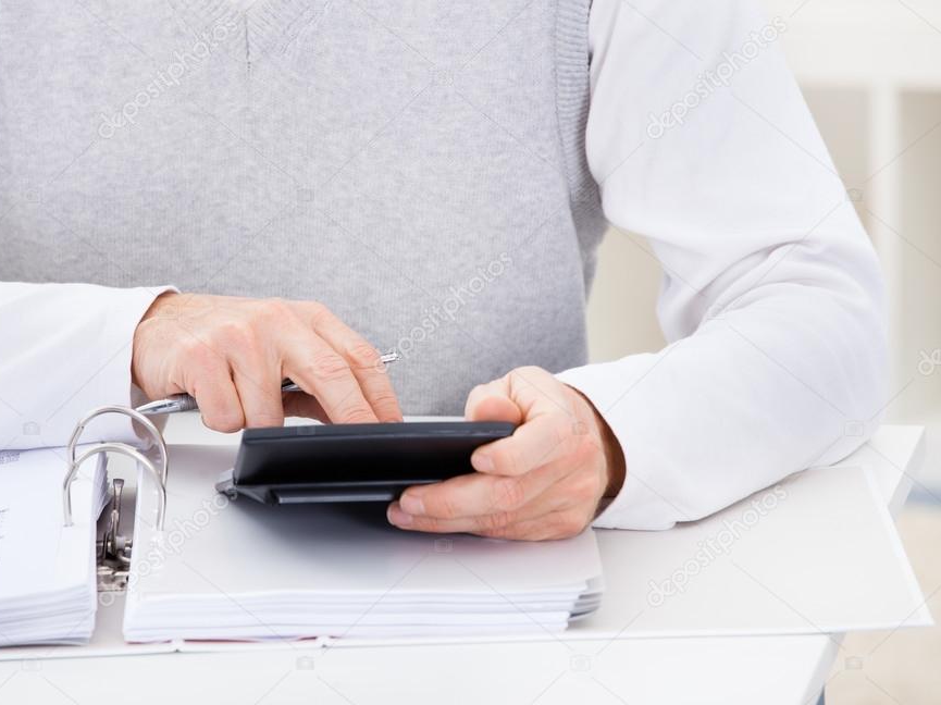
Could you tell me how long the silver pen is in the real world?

5.4 inches

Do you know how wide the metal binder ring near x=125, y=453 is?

1.7 inches

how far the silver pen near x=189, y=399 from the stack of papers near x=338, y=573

7.1 inches

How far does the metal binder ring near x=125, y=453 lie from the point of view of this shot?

33.5 inches

